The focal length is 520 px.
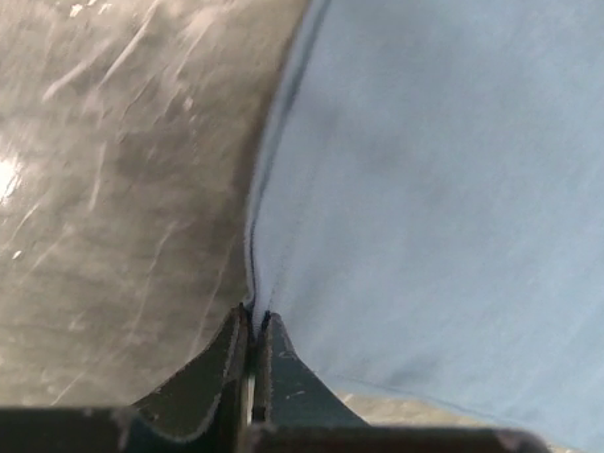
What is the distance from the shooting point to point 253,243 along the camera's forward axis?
6.93 inches

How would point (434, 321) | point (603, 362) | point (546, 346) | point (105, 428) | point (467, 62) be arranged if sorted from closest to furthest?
point (105, 428), point (467, 62), point (434, 321), point (546, 346), point (603, 362)

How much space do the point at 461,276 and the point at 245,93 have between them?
4.64 inches

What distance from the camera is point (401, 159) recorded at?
0.612 feet

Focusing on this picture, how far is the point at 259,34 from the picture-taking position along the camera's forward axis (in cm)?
15.6

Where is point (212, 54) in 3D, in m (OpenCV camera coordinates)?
(-0.026, -0.050, 0.153)

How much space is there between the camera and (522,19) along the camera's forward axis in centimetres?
18.6

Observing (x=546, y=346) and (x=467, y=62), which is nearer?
(x=467, y=62)

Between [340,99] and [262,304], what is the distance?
0.074 meters

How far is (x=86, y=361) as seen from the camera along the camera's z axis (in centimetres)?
17.0

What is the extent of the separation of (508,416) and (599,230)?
3.99 inches

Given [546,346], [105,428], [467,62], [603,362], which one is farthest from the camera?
[603,362]

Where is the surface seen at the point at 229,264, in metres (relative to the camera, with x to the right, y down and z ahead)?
(-0.025, 0.013, 0.177)

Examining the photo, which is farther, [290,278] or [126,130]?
[290,278]

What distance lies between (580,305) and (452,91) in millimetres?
135

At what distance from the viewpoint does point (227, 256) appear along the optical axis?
0.578ft

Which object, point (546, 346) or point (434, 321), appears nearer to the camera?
point (434, 321)

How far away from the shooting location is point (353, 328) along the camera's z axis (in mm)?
203

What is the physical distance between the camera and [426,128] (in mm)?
186

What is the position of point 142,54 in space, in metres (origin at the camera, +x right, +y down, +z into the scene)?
(-0.045, -0.048, 0.146)

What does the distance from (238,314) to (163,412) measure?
0.205 feet

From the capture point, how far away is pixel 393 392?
225 millimetres

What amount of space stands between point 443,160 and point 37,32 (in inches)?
5.39
